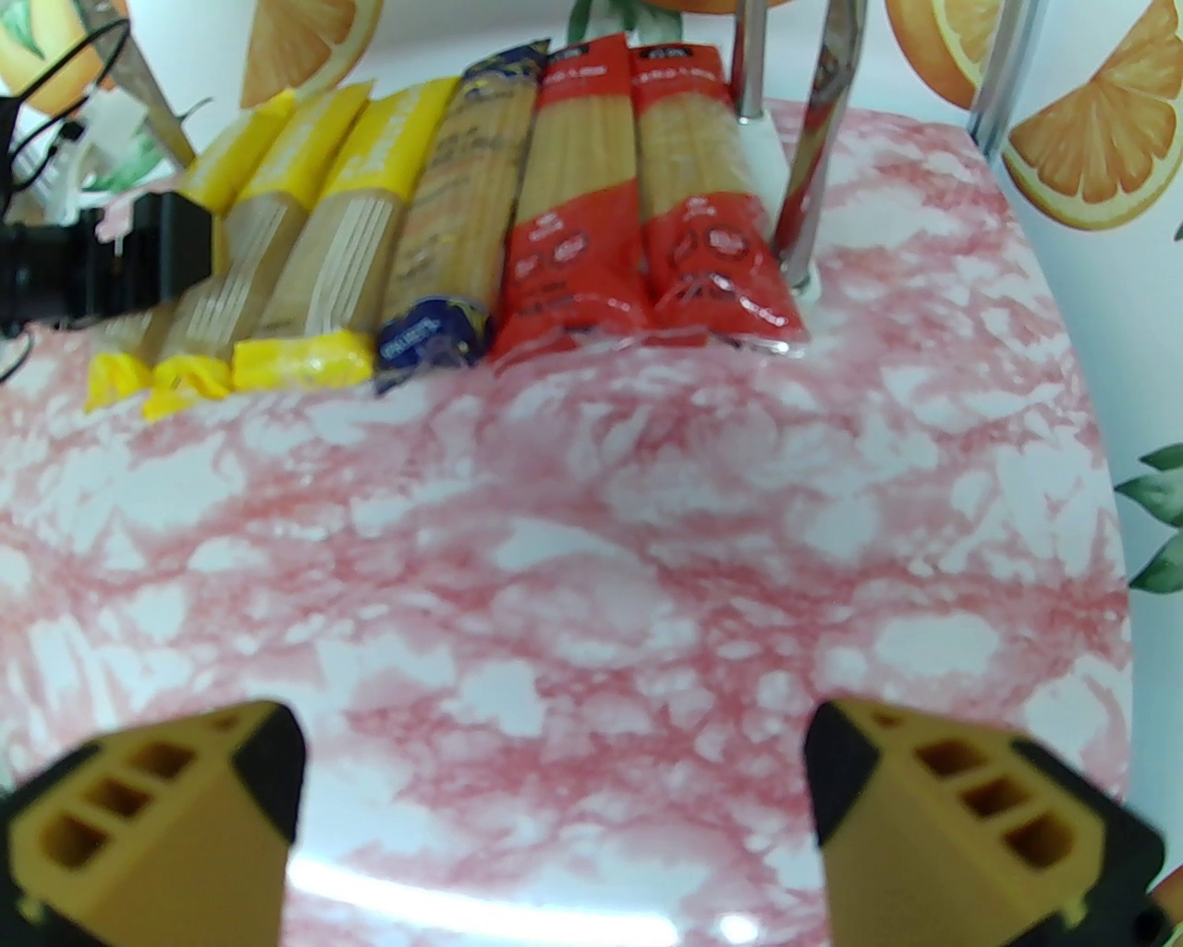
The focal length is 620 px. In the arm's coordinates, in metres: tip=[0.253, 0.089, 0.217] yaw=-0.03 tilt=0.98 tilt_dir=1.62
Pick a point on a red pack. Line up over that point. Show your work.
Red pack: at (716, 277)
Spot straight below the gripper: (614, 754)
Gap right in the image: about 0.058 m
Gap up in the image: about 0.189 m
Image right, in the arm's axes = (cos(yaw), sin(yaw)) = (cos(-0.03), sin(-0.03)) = (1.000, -0.030)
Image up, in the arm's axes = (-sin(yaw), cos(yaw)) = (0.030, 1.000)
Move = gap right * image right + gap up * image up = 0.058 * (1.000, -0.030) + 0.189 * (0.030, 1.000) = (0.064, 0.187) m
Target = tip + move = (0.253, 0.089) + (0.064, 0.187) = (0.317, 0.276) m
Length of the move = sqrt(0.064^2 + 0.187^2) = 0.198 m
Lined up before moving (within 0.02 m)? 0.198 >= 0.02, so no
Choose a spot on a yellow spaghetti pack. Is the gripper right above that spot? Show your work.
Yellow spaghetti pack: at (314, 337)
Spot straight below the gripper: (614, 754)
Gap right in the image: about -0.135 m
Gap up in the image: about 0.186 m
Image right, in the arm's axes = (cos(yaw), sin(yaw)) = (cos(-0.03), sin(-0.03)) = (1.000, -0.030)
Image up, in the arm's axes = (-sin(yaw), cos(yaw)) = (0.030, 1.000)
Move = gap right * image right + gap up * image up = -0.135 * (1.000, -0.030) + 0.186 * (0.030, 1.000) = (-0.129, 0.190) m
Target = tip + move = (0.253, 0.089) + (-0.129, 0.190) = (0.124, 0.279) m
Length of the move = sqrt((-0.129)^2 + 0.190^2) = 0.230 m
Lined up (within 0.02 m)? 0.230 >= 0.02, so no
